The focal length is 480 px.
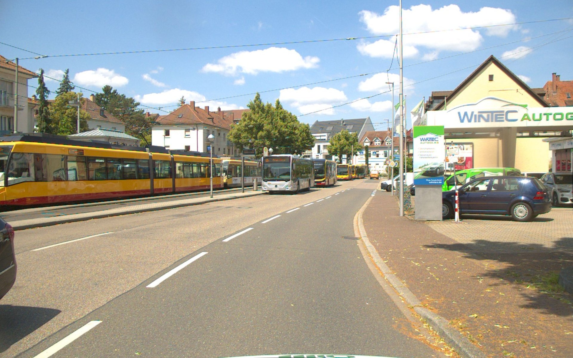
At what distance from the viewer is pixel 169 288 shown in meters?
6.68

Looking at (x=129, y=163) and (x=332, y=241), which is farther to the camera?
(x=129, y=163)

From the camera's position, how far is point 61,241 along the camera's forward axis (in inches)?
428

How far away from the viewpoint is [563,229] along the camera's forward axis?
1297 centimetres

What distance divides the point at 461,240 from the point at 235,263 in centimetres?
574

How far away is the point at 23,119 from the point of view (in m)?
44.4

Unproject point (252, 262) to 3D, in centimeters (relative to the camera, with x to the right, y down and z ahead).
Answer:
(-69, 149, 869)

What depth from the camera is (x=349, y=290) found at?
6656 mm

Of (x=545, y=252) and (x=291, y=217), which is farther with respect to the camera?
(x=291, y=217)

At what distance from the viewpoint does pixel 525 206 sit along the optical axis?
15.4 metres

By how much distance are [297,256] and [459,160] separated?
145 feet

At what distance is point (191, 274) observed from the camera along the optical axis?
7.59 metres

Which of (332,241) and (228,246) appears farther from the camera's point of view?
(332,241)

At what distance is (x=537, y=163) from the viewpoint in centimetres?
4915

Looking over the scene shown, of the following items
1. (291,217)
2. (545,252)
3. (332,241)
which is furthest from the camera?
(291,217)

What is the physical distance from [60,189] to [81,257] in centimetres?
1643

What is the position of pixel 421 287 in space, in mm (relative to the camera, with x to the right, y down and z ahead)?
(1840, 1497, 6784)

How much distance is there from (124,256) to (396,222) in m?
9.40

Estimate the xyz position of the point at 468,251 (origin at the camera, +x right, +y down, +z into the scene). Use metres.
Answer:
(3.59, 1.44, 9.74)

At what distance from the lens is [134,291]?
21.3 ft

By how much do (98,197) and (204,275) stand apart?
2153cm

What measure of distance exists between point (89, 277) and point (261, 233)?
19.8ft

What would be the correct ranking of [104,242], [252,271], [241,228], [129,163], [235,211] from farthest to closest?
[129,163], [235,211], [241,228], [104,242], [252,271]
